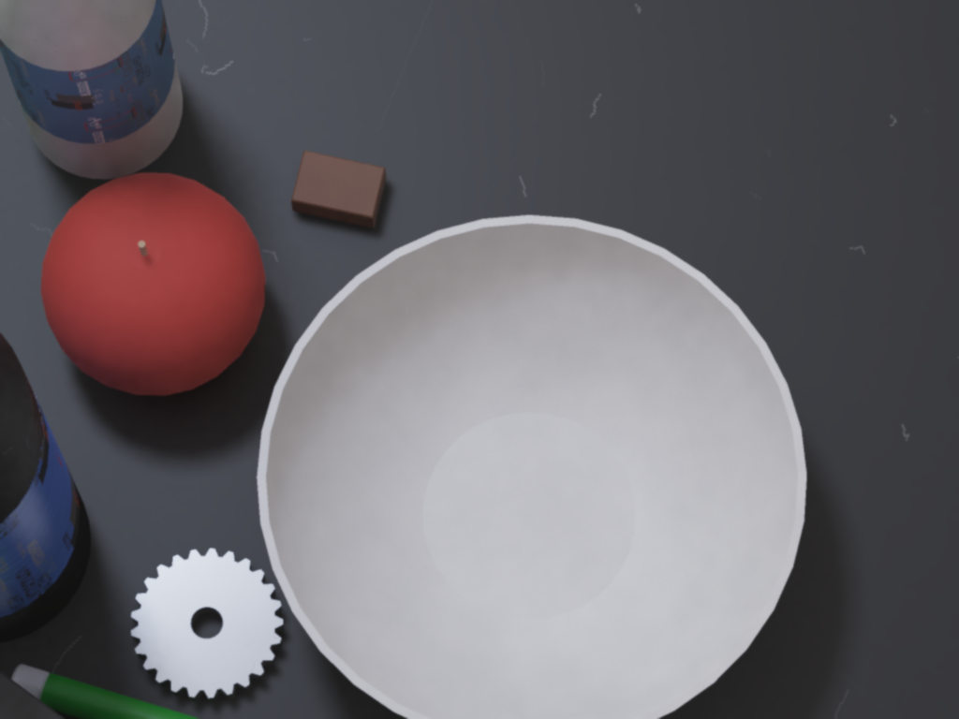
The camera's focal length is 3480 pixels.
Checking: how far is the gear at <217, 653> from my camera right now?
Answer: About 126 centimeters.
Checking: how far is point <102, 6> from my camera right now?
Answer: About 118 centimeters.
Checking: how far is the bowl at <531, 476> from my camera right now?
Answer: About 128 centimeters.
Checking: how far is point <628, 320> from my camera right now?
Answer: About 127 centimeters.
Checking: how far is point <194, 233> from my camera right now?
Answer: About 124 centimeters.
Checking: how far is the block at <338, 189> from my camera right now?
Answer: About 130 centimeters.
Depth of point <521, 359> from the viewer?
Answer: About 129 centimeters.
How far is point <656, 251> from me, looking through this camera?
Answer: About 124 centimeters.
